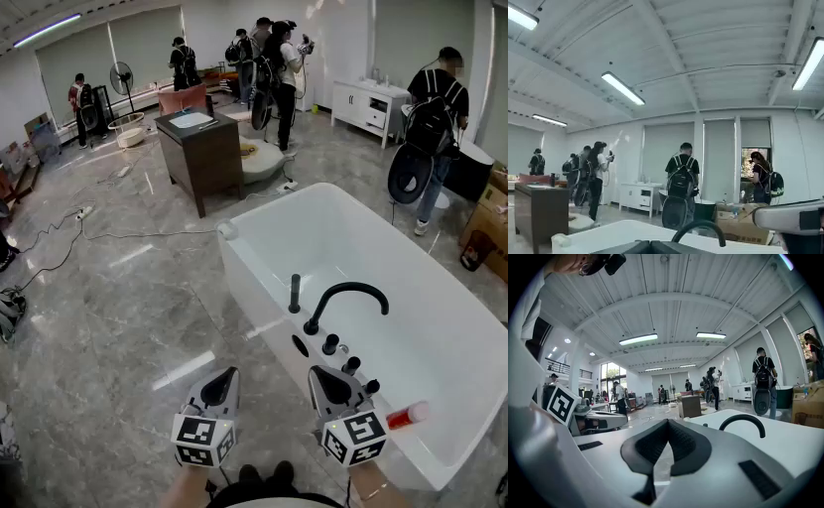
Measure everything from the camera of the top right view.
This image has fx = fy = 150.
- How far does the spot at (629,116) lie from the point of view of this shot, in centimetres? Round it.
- about 526 cm
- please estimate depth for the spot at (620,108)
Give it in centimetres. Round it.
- about 485 cm
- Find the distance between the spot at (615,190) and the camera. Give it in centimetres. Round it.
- about 496 cm
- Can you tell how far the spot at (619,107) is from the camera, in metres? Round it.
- about 4.80 m
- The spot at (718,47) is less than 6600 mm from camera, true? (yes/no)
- yes
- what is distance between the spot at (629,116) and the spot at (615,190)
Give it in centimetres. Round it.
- about 282 cm
